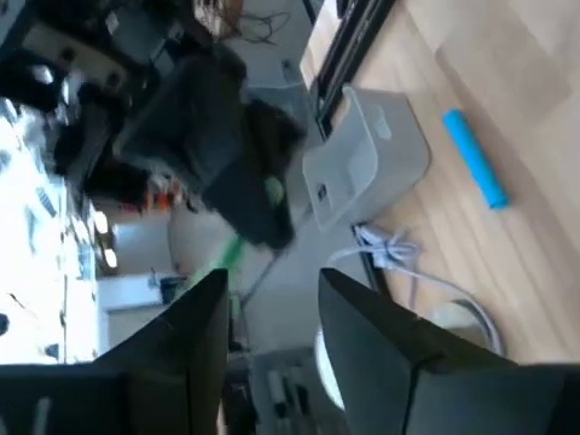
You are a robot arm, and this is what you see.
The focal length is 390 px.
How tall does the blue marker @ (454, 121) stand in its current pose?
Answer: 1.7 centimetres
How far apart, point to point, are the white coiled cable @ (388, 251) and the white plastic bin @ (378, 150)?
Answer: 15.7 centimetres
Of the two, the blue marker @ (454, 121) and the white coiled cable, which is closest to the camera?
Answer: the blue marker
